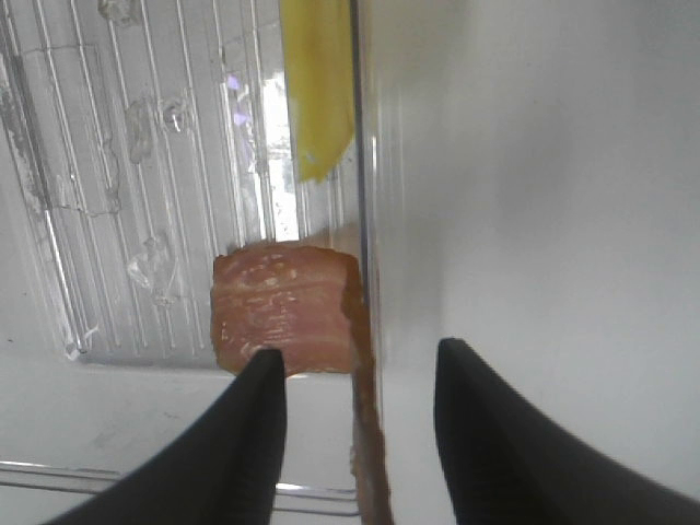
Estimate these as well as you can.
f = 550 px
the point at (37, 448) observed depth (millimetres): 234
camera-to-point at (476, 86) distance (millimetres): 158
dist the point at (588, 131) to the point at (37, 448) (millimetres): 246
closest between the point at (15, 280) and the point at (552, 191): point at (552, 191)
